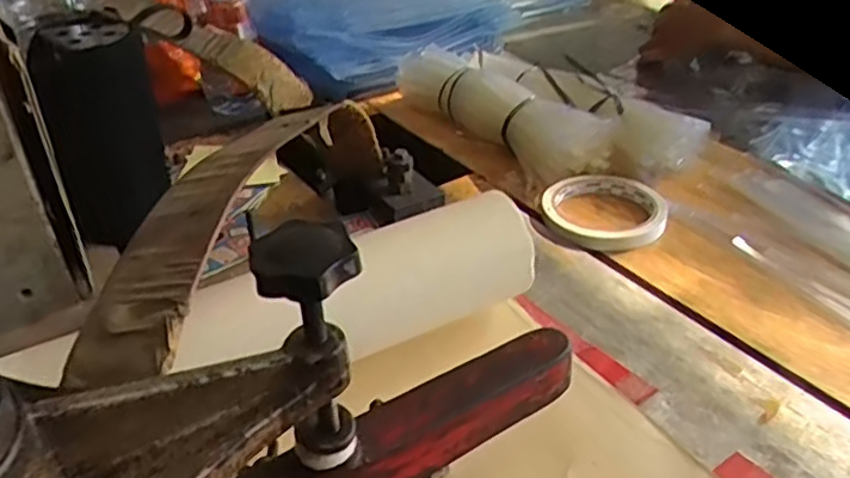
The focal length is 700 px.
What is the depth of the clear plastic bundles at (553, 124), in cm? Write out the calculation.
Edges: (397, 84), (695, 159)
Actual size ≈ 29.9 cm
Apparent size = √((695 − 397)² + (159 − 84)²) = 307 px
Distance = focal length × actual size ÷ apparent size = 700 × 29.9 ÷ 307 = 68.2 cm
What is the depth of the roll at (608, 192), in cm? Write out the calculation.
Edges: (541, 212), (668, 212)
Actual size ≈ 10.0 cm
Apparent size = 668 − 541 = 127 px
Distance = focal length × actual size ÷ apparent size = 700 × 10.0 ÷ 127 = 55.1 cm
